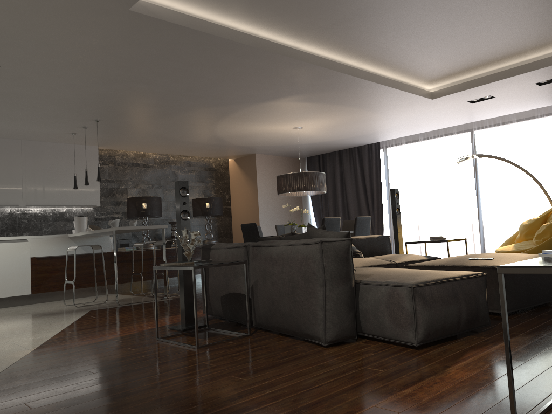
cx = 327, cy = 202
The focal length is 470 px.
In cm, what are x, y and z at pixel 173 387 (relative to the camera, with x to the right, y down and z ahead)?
(-78, 93, 238)

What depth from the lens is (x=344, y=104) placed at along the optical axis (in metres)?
6.58

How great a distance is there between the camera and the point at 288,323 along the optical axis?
3.30 metres

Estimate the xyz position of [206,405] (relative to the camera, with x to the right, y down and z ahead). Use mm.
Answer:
(-536, 891, 2078)

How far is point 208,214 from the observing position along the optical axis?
30.5 feet

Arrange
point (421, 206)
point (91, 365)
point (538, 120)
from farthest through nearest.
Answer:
point (421, 206) > point (538, 120) > point (91, 365)

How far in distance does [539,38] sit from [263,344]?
4.34 metres

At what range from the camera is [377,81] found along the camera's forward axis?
5.74 meters

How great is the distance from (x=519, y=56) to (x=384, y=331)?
166 inches

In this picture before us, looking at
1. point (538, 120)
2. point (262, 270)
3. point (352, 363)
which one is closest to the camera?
point (352, 363)

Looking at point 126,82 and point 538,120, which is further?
point 538,120

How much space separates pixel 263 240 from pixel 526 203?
5.24m

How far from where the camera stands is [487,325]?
3175 millimetres

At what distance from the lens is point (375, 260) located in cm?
486

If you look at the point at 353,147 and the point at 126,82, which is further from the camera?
the point at 353,147

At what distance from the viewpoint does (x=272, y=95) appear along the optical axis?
5916 mm

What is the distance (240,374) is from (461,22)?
384 centimetres

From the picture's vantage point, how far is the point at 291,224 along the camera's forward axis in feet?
24.3

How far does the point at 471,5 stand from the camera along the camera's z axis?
4.29 metres

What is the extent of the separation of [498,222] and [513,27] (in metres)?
4.32

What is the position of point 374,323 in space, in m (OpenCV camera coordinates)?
(0.30, 0.77, 3.04)

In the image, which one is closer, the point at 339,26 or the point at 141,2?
the point at 141,2

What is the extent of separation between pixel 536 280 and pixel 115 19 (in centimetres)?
391
